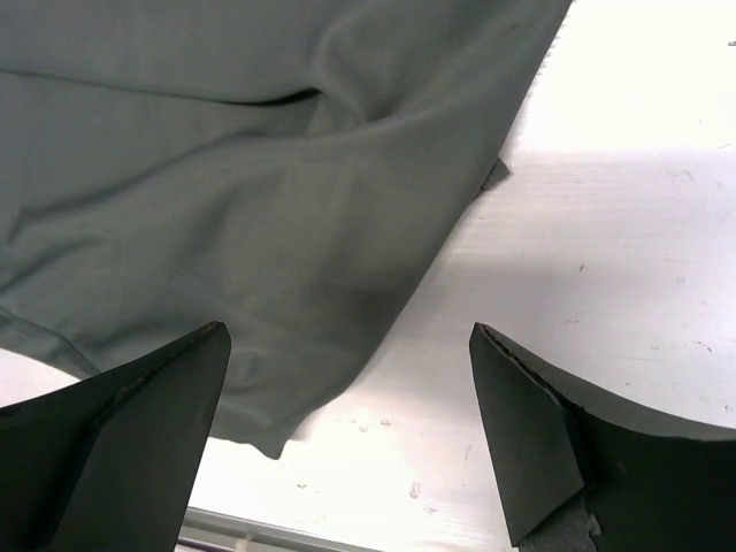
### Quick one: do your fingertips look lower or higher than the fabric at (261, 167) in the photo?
Lower.

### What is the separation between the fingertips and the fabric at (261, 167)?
11.5 centimeters.

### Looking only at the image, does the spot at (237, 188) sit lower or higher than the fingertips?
Higher.

